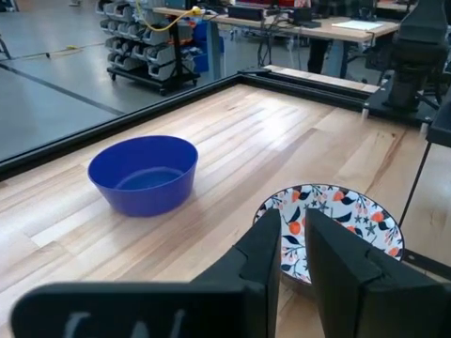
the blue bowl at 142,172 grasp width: 4 inches
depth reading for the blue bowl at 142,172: 16 inches
